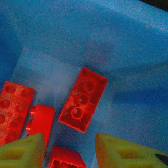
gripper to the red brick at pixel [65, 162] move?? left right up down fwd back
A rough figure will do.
3 mm to the left, 41 mm down, 13 mm forward
